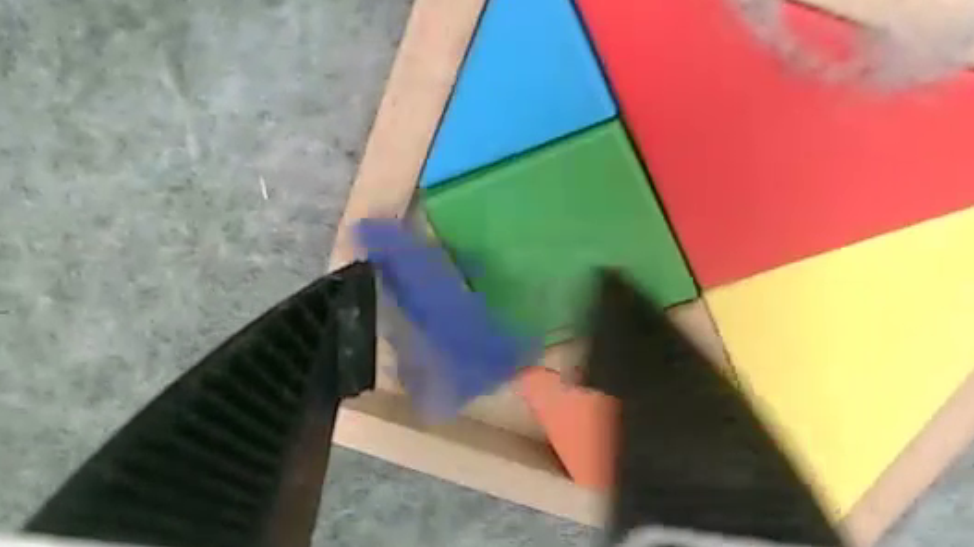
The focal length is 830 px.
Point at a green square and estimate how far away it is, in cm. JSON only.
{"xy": [540, 218], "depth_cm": 13.7}
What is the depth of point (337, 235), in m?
0.145
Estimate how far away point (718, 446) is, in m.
0.092
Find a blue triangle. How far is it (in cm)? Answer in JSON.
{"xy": [531, 85], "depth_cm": 12.9}
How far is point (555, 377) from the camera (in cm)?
15.3
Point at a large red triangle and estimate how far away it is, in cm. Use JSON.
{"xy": [779, 167], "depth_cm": 12.9}
